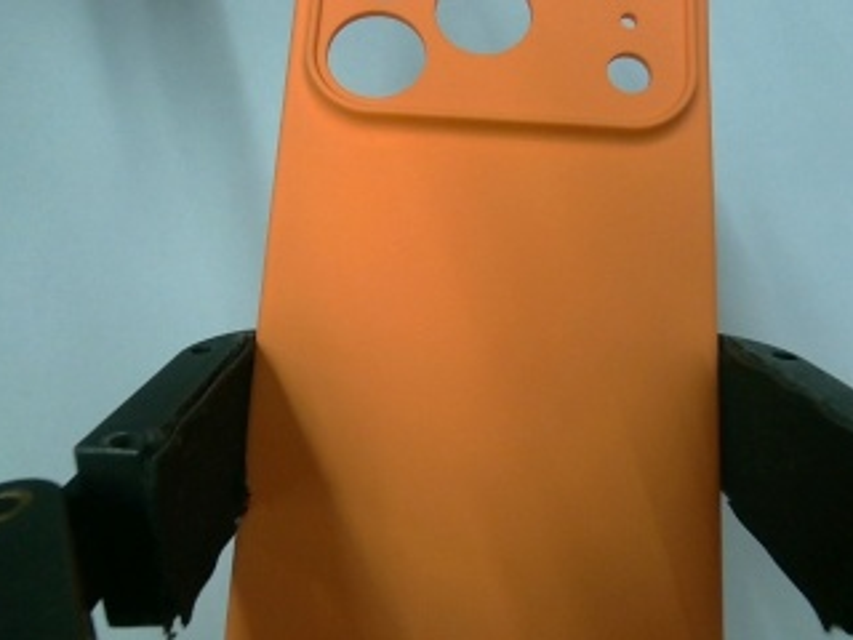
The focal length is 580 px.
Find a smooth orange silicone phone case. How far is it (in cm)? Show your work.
Pixel: (483, 444)
Endpoints: (262, 320), (713, 320)
Size in the image = 713 − 262 = 451 px
Real size ≈ 6.4 cm
Depth = focal length × real size / size in the image = 580 × 6.4 / 451 = 8.2 cm
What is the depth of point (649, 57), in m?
0.087
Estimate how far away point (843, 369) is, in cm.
16.0
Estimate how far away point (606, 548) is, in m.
0.076
